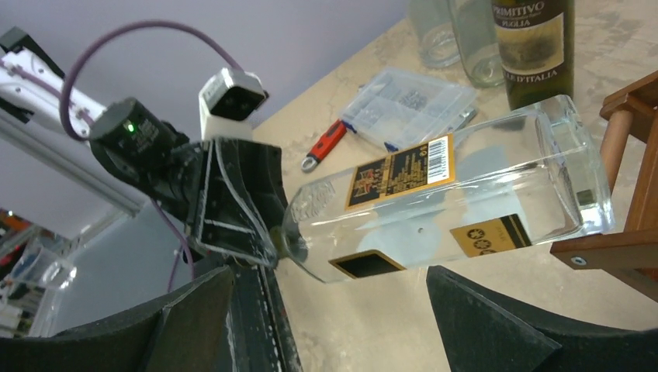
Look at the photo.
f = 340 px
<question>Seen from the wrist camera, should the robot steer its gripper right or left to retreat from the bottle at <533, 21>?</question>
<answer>left</answer>
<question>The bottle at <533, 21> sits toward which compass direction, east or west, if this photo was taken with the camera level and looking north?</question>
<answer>east</answer>
